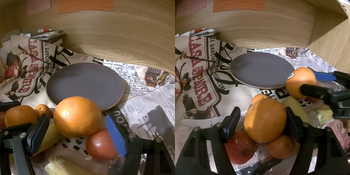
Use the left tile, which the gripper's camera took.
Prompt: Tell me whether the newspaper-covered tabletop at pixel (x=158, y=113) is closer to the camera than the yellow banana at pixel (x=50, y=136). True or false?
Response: false

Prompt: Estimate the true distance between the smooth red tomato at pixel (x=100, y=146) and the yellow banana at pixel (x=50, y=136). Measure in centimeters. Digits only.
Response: 7.3

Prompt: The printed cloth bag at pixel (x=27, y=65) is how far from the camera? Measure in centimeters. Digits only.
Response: 30.6

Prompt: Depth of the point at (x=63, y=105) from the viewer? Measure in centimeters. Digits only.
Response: 11.5

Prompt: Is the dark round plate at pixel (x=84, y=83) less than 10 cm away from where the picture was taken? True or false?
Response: false

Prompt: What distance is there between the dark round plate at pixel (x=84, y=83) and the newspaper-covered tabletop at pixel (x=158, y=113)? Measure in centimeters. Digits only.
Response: 20.9

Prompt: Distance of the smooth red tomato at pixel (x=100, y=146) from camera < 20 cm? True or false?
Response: true

